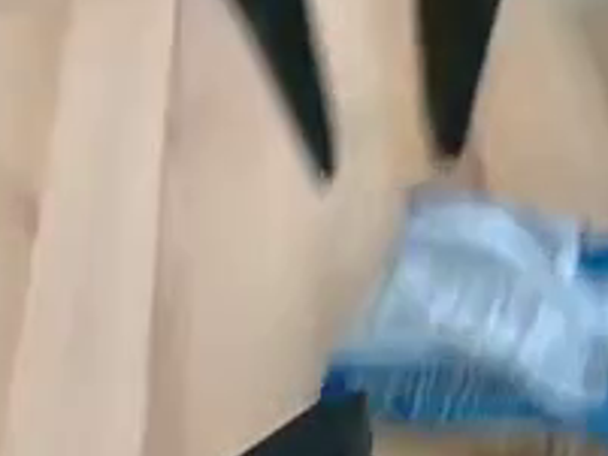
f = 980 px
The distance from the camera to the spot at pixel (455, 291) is 320 millimetres.
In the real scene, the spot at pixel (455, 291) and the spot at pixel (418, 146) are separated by 134 millimetres, point to point.
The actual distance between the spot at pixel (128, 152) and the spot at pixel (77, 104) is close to 37 millimetres.
